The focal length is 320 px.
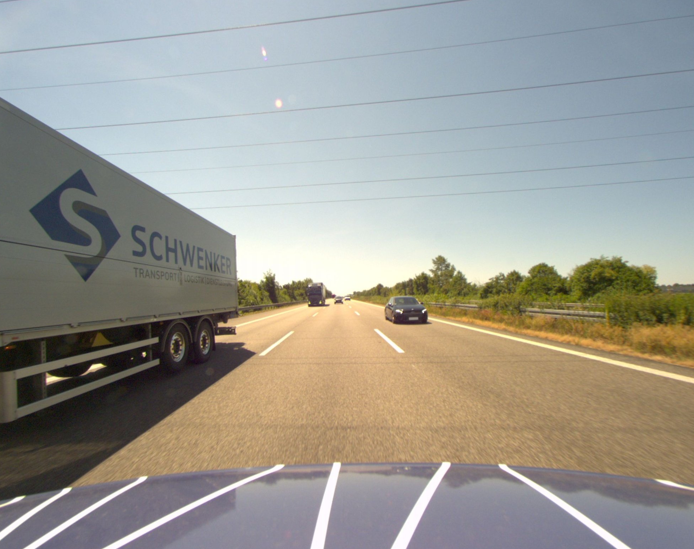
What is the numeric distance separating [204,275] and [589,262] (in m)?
45.6

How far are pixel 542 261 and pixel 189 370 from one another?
5659cm

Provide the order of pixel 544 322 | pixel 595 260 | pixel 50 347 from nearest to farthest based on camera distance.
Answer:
1. pixel 50 347
2. pixel 544 322
3. pixel 595 260

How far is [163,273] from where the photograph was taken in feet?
19.4

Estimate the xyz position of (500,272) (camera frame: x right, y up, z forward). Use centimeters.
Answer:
(2977, 14, 6442)

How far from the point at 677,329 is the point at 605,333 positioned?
147 centimetres

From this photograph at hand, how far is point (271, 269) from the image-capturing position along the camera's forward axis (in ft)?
210

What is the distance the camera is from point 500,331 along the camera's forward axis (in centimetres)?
1324

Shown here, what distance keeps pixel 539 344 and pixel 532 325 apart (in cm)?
264

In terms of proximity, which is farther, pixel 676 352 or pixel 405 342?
pixel 405 342

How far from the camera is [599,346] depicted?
373 inches

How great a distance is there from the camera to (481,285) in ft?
223

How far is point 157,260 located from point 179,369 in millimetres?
2291

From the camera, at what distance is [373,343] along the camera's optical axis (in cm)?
1091

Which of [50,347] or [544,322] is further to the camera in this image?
[544,322]

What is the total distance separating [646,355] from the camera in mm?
7819

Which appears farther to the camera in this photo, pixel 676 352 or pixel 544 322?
pixel 544 322

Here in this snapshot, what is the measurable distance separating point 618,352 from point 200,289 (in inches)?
411

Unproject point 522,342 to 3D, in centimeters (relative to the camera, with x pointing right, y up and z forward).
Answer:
(553, -218, 1030)

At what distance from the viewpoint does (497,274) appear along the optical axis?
65200mm

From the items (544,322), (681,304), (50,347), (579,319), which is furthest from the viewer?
(544,322)

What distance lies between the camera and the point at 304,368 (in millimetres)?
7369

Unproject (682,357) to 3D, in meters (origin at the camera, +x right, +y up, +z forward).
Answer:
(7.24, -1.81, 7.12)
